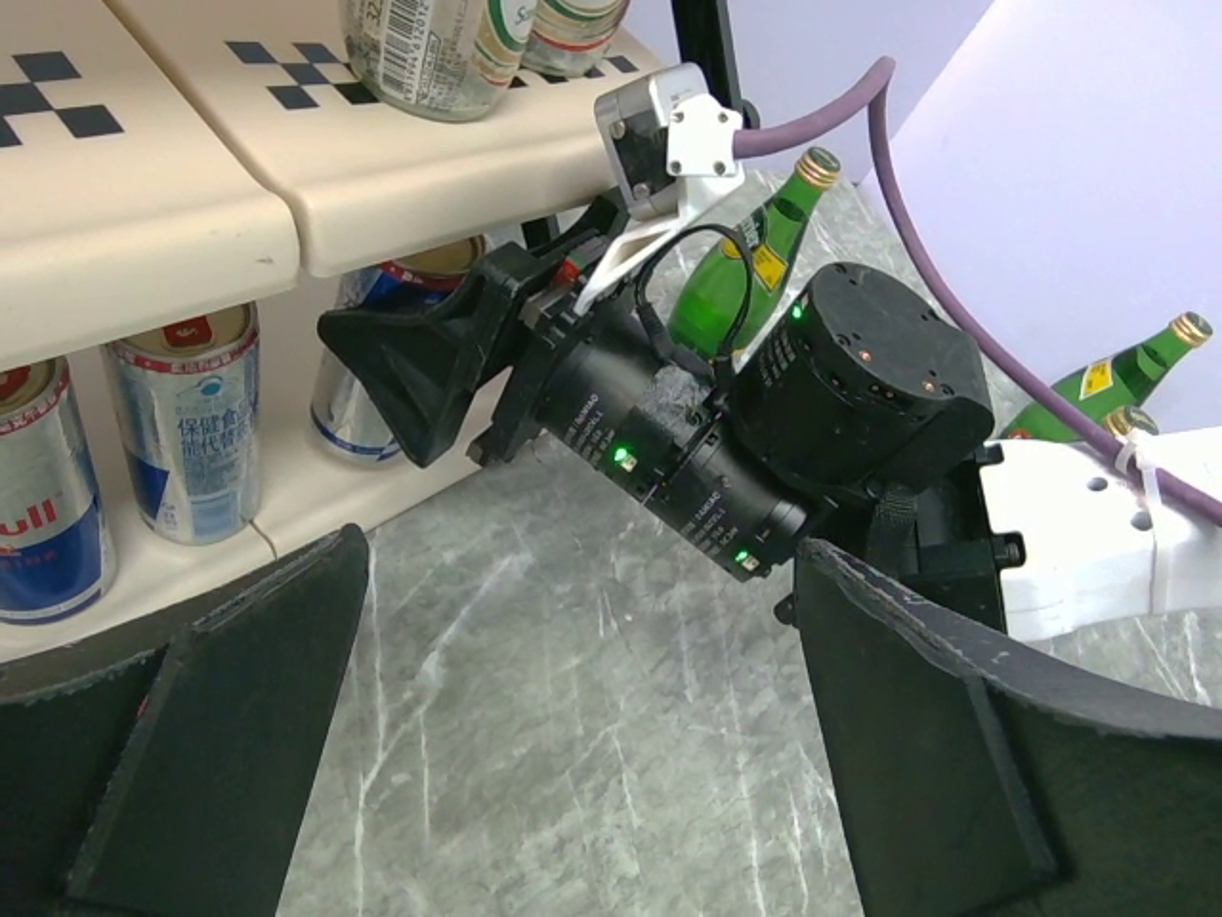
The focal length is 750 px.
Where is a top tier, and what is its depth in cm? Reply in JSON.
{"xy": [379, 182], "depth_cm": 23.1}
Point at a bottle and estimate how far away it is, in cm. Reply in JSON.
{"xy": [774, 230], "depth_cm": 51.3}
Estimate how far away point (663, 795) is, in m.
0.39
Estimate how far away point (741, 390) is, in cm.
25.5
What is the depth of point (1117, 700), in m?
0.07
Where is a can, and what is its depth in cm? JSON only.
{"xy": [184, 377], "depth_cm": 25.5}
